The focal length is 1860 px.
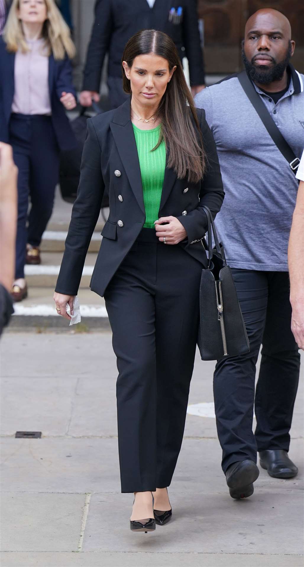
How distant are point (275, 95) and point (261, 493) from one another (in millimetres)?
1755

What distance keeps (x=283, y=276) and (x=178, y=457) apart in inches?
48.3

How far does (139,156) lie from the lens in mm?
7078

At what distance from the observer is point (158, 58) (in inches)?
276

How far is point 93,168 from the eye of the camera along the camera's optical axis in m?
7.18

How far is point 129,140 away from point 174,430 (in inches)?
47.9

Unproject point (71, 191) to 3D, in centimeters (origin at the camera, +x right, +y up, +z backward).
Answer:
(-65, 74, -1488)

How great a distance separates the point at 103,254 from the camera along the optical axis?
23.8 ft

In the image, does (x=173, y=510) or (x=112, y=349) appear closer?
(x=173, y=510)

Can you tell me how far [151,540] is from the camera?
7.21 m

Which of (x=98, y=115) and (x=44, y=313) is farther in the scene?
(x=44, y=313)

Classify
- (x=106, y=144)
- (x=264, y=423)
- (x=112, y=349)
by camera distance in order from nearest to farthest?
1. (x=106, y=144)
2. (x=264, y=423)
3. (x=112, y=349)

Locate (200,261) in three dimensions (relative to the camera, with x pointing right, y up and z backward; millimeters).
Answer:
(191, 87, -7305)

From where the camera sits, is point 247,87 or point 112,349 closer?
point 247,87

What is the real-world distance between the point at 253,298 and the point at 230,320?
0.80 metres

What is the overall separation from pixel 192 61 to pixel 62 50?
60.1 inches

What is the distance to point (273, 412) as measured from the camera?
8.62 m

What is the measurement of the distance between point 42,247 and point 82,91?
105 inches

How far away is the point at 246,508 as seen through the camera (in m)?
7.87

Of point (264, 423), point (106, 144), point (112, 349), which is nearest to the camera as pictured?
point (106, 144)

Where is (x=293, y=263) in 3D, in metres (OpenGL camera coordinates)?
(0.52, 0.07, -6.75)

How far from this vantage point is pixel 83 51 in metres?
24.5

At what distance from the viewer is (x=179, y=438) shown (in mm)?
7520
